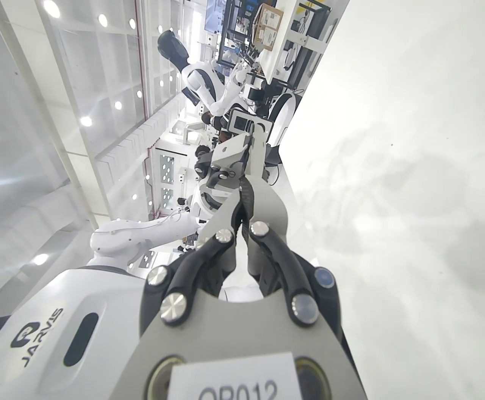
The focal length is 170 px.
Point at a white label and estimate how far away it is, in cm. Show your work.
Position in the image: (270, 377)
Edges: (171, 376), (296, 376)
Span in pixels = 296 − 171 = 125 px
Actual span ≈ 3.2 cm
Depth = focal length × actual span ÷ span in pixels = 170 × 3.2 ÷ 125 = 4.4 cm
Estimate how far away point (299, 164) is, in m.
0.423
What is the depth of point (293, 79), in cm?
219.4
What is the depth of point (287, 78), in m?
2.478
